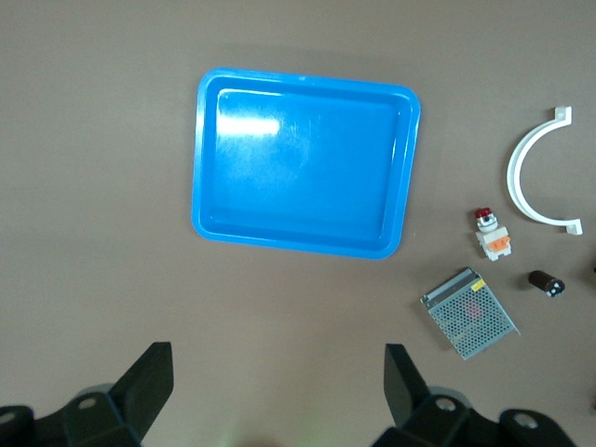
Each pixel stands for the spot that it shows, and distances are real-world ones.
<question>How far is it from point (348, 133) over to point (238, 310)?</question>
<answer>0.352 m.</answer>
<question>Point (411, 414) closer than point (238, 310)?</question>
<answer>Yes.</answer>
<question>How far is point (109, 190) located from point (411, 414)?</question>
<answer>0.618 m.</answer>
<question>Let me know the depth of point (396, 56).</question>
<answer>0.542 m.</answer>
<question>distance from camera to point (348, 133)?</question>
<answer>0.566 m.</answer>
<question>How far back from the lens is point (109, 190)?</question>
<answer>0.601 m.</answer>
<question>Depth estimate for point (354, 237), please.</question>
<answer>0.595 m.</answer>
